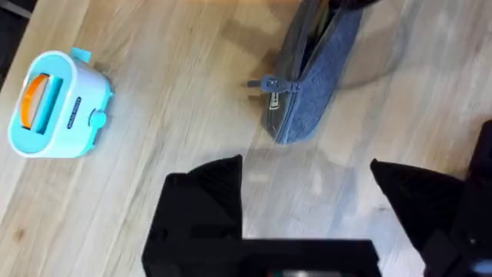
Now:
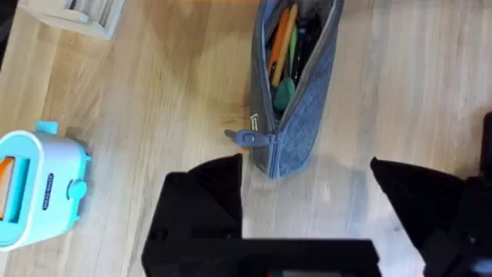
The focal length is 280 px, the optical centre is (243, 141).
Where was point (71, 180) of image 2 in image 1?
[94, 109]
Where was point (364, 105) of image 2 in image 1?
[376, 92]
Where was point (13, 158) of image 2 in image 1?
[47, 76]
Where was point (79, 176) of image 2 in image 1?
[101, 107]
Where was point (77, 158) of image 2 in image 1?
[102, 90]
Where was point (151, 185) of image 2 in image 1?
[164, 129]
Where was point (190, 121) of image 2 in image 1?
[211, 77]
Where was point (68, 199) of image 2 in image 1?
[89, 126]
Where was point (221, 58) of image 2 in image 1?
[251, 23]
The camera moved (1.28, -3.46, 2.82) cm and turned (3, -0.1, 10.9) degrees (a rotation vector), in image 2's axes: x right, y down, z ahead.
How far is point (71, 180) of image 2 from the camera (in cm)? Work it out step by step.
Match in image 1: (94, 109)
Lens distortion: small
Corrected for the turn = (94, 109) rotated by (-3, 0.1, -10.9) degrees = (93, 152)
Shift in y = 152 − 180 = -28 px
Pixels from centre = 152 − 141 = 11 px
Depth = (focal length × move down − pixels from centre × move ahead) / shift = (280 × (-3.46) − 11 × 2.82) / (-28) = (-968.8 − 31.02) / (-28) = -999.82 / (-28) = 35.7 cm
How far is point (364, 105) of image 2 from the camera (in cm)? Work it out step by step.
Match in image 1: (376, 92)
Lens distortion: small
Corrected for the turn = (376, 92) rotated by (-3, 0.1, -10.9) degrees = (365, 83)
Shift in y = 83 − 105 = -22 px
Pixels from centre = 83 − 141 = -58 px
Depth = (focal length × move down − pixels from centre × move ahead) / shift = (280 × (-3.46) − (-58) × 2.82) / (-22) = (-968.8 − (-163.56)) / (-22) = -805.24 / (-22) = 36.6 cm
